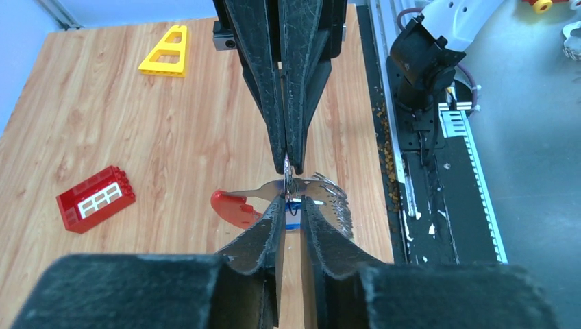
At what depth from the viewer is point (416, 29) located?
39.2 cm

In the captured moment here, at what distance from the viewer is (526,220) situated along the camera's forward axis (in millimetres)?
419

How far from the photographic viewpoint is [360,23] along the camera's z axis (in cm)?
61.4

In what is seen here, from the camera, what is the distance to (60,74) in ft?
2.039

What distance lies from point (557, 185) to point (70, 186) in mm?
784

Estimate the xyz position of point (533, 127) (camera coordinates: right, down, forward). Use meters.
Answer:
(0.388, -0.066, 0.478)

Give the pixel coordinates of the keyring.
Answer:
[288,183]

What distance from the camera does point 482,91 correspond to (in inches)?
20.23

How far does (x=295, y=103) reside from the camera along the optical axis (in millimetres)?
131

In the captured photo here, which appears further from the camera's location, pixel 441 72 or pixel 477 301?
pixel 441 72

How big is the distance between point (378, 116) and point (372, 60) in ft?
0.433

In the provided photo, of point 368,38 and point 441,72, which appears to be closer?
point 441,72

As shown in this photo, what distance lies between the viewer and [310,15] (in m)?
0.122

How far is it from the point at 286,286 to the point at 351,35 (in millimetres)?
487

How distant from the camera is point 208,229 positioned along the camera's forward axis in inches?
17.95

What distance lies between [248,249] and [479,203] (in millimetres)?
453

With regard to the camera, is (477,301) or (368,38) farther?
(368,38)

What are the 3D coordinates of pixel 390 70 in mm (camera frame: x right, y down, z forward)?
(173, -179, 543)
